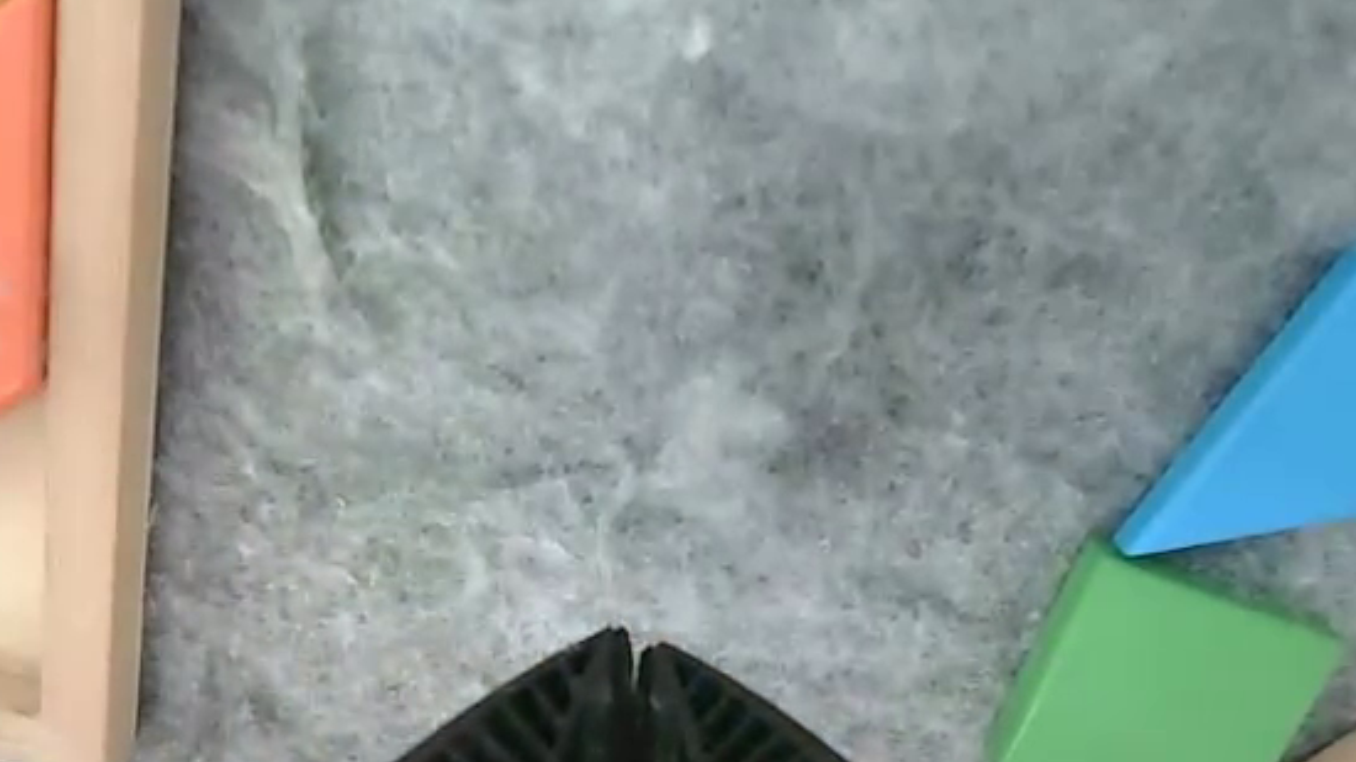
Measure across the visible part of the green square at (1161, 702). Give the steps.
True size ≈ 3.7 cm
Endpoints: (1034, 650), (1282, 752)
Size in the image = √((1282 − 1034)² + (752 − 650)²) = 268 px
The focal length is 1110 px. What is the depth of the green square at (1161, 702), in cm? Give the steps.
Depth = focal length × true size ÷ size in the image = 1110 × 3.7 ÷ 268 = 15.3 cm
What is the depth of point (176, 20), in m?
0.13
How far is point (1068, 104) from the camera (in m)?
0.13
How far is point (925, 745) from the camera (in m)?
0.17
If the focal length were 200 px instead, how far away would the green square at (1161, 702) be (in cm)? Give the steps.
Depth = focal length × true size ÷ size in the image = 200 × 3.7 ÷ 268 = 2.8 cm
